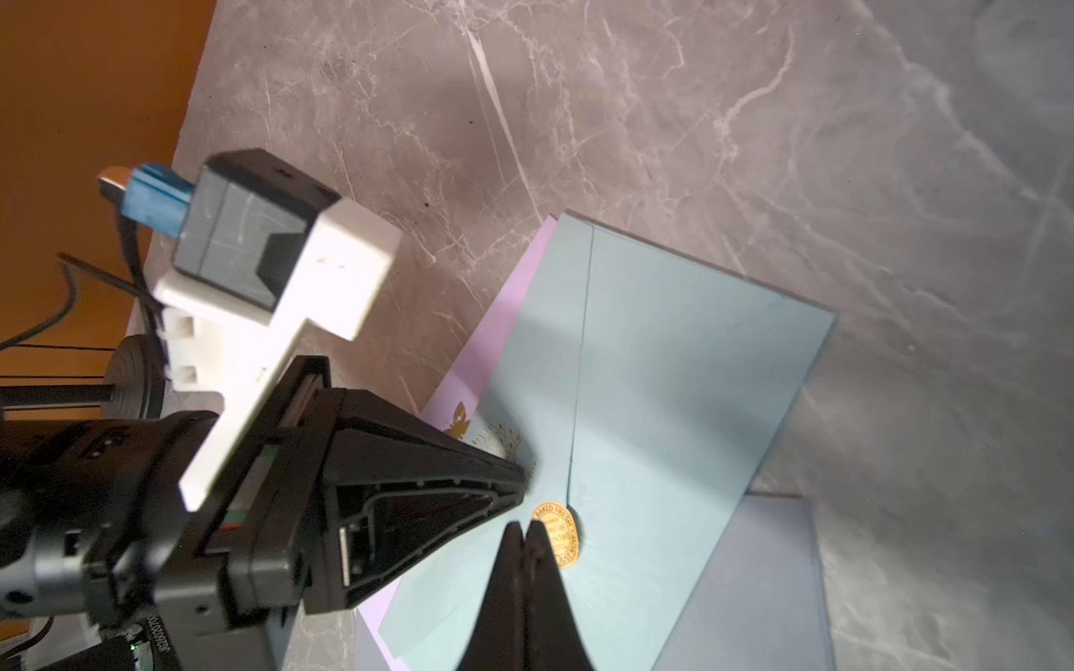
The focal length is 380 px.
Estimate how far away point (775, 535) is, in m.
0.129
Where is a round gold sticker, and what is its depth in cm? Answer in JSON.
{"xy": [561, 527], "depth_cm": 16.0}
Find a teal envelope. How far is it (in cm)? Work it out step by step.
Location: (658, 357)
Edges: (470, 425), (719, 535)
Apparent size = sqrt((719 - 470)^2 + (535 - 425)^2) = 272 px
Physical size: about 11.3 cm
Distance = focal length * physical size / apparent size = 380 * 11.3 / 272 = 15.8 cm
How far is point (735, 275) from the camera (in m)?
0.144
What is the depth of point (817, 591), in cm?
12.2
